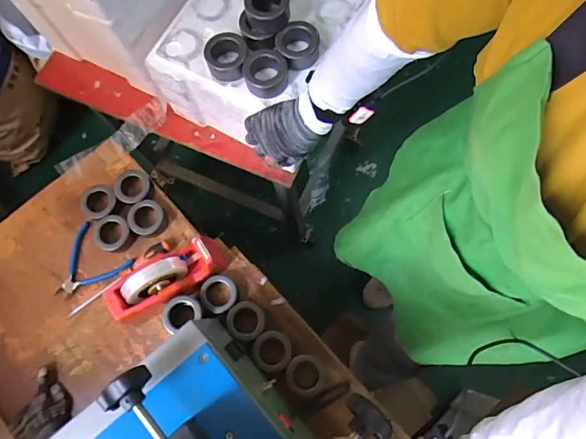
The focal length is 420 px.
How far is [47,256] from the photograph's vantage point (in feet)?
2.688

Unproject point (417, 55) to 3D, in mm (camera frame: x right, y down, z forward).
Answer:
(116, -154, 390)

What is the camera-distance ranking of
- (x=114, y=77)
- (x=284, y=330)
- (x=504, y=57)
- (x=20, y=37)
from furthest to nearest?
(x=20, y=37)
(x=114, y=77)
(x=284, y=330)
(x=504, y=57)

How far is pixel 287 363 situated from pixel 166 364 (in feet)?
0.728

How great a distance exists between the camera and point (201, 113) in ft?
2.545

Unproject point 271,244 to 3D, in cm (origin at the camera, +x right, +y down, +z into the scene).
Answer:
(-7.7, 8.8, 146.5)

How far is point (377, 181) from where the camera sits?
152.0cm

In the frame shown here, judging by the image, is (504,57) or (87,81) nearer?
(504,57)

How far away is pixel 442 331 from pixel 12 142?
149.6cm

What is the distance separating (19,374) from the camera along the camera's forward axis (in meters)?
0.755

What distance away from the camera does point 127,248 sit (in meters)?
0.804

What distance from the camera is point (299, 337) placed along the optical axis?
75.5 centimetres

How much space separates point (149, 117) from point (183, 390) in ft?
1.740

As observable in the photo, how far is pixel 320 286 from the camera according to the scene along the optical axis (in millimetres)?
1396

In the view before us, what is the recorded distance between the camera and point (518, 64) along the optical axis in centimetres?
27.3

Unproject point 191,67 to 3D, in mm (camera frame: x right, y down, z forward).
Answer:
(-165, -248, 677)

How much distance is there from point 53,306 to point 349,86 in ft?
2.230

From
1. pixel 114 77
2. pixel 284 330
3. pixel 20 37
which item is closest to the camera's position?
pixel 284 330

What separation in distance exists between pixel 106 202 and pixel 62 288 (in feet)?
0.597

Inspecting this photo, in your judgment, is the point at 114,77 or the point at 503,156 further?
the point at 114,77

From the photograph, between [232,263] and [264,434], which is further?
[232,263]

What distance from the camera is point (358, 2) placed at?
2.315 feet

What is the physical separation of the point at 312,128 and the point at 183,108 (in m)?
0.308
